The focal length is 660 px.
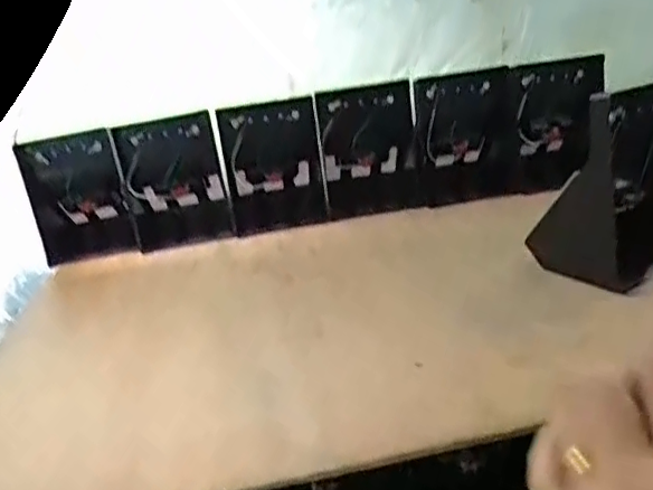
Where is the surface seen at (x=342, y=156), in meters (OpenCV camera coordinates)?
(0.017, -0.095, 0.703)

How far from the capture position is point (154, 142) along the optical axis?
0.644 m

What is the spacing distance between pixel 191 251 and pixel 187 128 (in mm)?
121

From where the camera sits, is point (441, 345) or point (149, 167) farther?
point (149, 167)

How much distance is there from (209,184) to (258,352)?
329 millimetres

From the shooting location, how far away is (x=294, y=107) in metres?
0.632

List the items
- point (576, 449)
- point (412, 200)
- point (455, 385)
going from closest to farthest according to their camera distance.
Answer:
point (576, 449) < point (455, 385) < point (412, 200)

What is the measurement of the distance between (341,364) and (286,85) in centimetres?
50.9

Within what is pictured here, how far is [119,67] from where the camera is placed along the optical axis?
92.9cm

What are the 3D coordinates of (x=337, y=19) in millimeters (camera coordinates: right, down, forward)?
(13, -278, 809)

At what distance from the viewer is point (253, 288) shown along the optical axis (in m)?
0.537

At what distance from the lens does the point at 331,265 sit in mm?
550

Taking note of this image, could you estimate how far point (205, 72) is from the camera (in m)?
0.888

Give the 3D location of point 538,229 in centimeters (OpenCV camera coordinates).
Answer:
(17.2, -1.2, 53.2)

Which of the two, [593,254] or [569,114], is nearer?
[593,254]

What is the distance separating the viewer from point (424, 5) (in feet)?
2.361

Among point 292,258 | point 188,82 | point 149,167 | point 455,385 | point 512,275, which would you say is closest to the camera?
point 455,385

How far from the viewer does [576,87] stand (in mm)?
645

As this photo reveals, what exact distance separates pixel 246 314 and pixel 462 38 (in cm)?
43.1

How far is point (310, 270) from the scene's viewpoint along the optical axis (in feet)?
1.800

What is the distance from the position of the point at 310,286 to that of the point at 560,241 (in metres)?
0.207

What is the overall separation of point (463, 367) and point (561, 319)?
92 mm

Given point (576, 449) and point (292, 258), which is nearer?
point (576, 449)
